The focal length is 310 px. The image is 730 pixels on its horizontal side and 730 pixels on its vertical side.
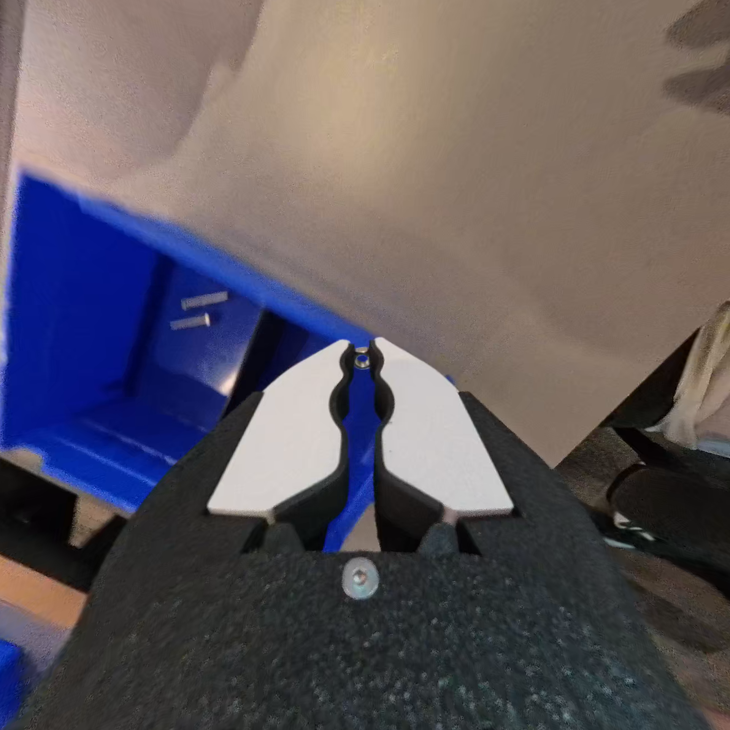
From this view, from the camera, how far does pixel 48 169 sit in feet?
0.868

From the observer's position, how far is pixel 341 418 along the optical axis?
0.339 ft

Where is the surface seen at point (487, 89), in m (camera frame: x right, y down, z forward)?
(0.087, -0.196, 0.218)

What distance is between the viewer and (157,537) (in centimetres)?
5.8

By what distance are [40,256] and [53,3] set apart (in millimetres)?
199

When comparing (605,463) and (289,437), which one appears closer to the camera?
(289,437)

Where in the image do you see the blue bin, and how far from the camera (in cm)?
[99,355], 27.9 cm

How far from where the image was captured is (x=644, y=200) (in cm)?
23.1

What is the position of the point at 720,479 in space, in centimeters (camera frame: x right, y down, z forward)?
(43.9, 14.1, 37.8)

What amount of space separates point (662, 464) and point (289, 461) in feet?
2.189

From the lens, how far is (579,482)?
1.129 m

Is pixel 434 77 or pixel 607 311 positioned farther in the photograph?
pixel 607 311

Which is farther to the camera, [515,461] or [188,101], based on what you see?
[188,101]

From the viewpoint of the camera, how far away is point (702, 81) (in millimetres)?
206

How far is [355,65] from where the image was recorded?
0.725 ft

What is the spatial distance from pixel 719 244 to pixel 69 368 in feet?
1.745

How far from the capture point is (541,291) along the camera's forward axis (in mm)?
260

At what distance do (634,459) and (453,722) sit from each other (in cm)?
142.6

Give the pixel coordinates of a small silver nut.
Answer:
(361,360)
